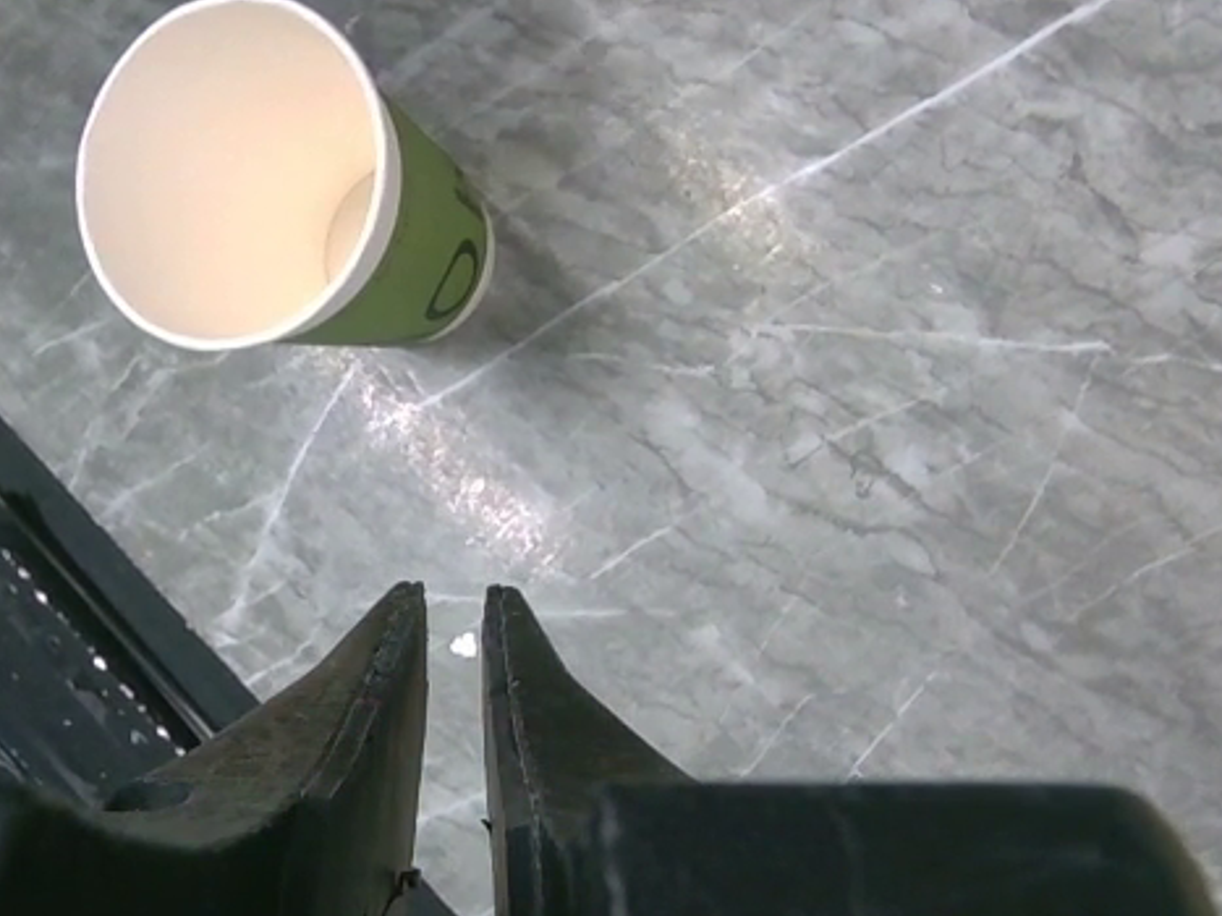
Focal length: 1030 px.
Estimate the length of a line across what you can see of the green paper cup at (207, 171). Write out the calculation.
Physical size ~ 9.8 cm
Endpoints: (76, 175), (450, 164)
Apparent size = sqrt((450 - 76)**2 + (175 - 164)**2) = 374 px
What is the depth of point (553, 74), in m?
0.333
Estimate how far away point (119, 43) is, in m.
0.396
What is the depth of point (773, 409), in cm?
30.9
